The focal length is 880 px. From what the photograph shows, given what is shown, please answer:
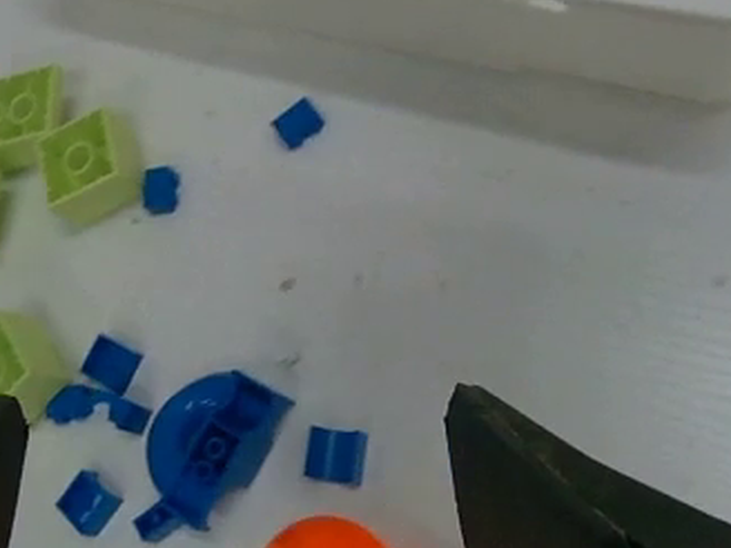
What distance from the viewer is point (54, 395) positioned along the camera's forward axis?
0.301 meters

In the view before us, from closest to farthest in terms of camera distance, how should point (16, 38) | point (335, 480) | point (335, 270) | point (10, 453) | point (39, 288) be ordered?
1. point (10, 453)
2. point (335, 480)
3. point (335, 270)
4. point (39, 288)
5. point (16, 38)

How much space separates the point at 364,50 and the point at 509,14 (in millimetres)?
76

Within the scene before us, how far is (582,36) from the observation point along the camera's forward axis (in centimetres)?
24.8

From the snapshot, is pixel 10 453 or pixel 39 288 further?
pixel 39 288

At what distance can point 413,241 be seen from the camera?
0.935ft

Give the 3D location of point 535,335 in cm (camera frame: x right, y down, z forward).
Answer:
(4.9, 1.8, 26.3)

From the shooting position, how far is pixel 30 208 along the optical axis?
34.3 centimetres

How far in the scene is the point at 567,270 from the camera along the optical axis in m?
0.267

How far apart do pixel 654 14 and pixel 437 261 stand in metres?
0.095

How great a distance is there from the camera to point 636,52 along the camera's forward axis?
9.72 inches

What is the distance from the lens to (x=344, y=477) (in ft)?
0.858

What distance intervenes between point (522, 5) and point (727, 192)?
0.079m

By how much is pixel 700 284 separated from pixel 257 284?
136mm

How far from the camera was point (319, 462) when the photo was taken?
0.871 ft

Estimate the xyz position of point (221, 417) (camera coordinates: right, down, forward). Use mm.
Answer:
(-44, 44, 267)

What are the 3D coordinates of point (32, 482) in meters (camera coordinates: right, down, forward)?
(-0.119, 0.075, 0.303)

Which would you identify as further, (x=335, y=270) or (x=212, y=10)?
(x=212, y=10)

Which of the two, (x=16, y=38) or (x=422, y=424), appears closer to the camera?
(x=422, y=424)

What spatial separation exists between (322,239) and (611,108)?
9.9 centimetres

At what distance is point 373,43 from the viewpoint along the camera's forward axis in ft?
1.019

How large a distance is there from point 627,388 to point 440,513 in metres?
0.063

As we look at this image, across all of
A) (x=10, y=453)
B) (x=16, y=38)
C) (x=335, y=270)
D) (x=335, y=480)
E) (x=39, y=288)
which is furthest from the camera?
(x=16, y=38)
